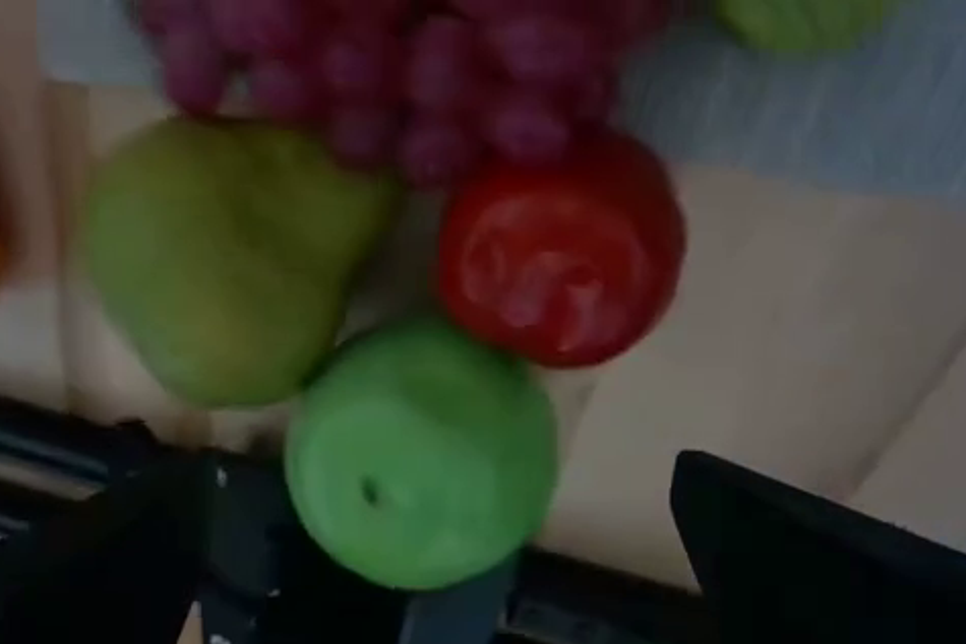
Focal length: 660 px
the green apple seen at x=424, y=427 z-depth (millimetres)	164
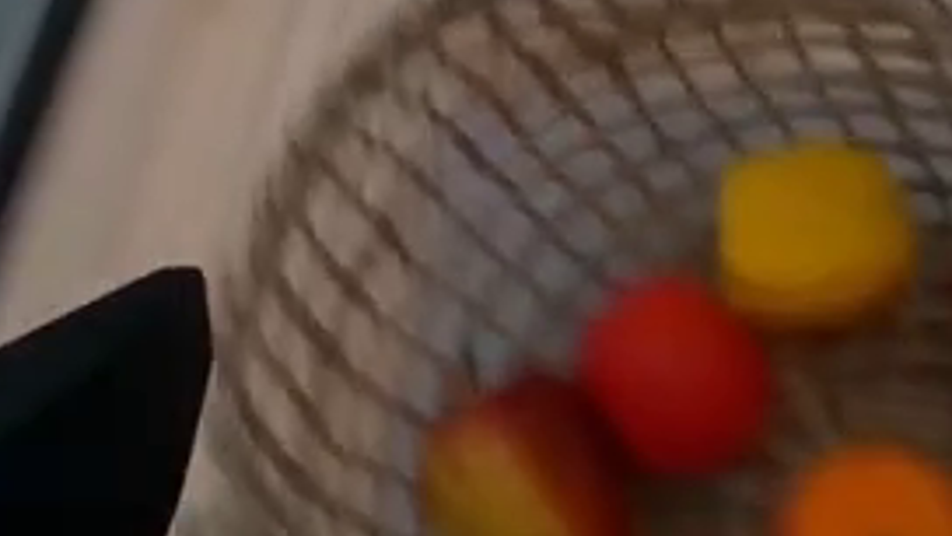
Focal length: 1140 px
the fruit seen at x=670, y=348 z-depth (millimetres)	422
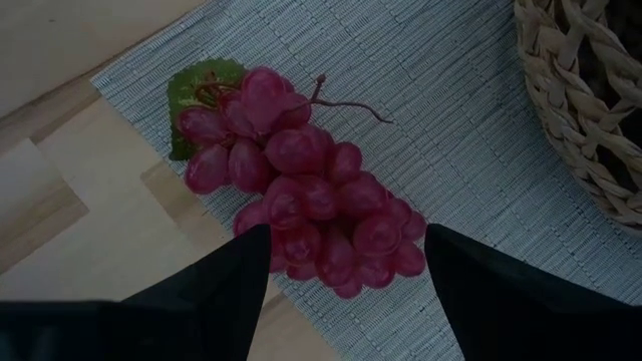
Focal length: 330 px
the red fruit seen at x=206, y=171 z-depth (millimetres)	135
